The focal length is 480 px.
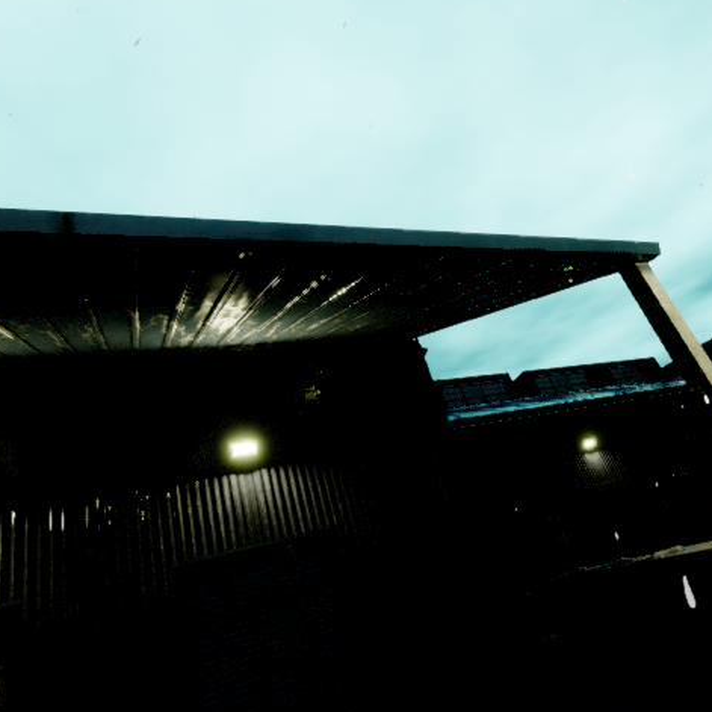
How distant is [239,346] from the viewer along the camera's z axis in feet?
32.3

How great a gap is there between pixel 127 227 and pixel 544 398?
55.2ft

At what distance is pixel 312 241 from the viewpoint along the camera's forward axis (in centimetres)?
435

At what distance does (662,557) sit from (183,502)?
7.66 meters

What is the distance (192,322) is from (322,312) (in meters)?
1.85

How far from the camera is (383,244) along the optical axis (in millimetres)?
4642

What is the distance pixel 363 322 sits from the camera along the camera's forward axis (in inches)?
340

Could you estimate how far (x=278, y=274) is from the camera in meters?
4.97

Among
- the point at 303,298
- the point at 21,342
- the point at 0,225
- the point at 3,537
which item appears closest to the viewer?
the point at 0,225

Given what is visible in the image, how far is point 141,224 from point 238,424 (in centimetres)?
639

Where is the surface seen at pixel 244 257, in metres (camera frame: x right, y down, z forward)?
(-0.99, -0.87, 4.33)

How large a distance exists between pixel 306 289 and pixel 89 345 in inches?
165

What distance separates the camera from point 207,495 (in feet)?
29.0

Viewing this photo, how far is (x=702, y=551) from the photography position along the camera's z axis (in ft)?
19.7

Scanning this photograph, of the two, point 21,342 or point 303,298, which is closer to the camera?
point 303,298

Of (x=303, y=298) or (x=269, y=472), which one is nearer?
(x=303, y=298)

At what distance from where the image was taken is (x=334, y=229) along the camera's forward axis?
4.48m

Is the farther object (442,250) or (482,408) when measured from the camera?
(482,408)

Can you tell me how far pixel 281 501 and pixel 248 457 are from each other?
1.07 meters

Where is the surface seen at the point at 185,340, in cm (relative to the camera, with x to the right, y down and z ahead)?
(-292, -26, 837)

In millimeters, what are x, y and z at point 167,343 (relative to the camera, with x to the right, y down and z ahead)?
(-3261, -209, 8466)

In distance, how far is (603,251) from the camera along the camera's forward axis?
589cm

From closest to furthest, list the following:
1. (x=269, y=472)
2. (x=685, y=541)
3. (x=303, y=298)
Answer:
(x=303, y=298)
(x=269, y=472)
(x=685, y=541)
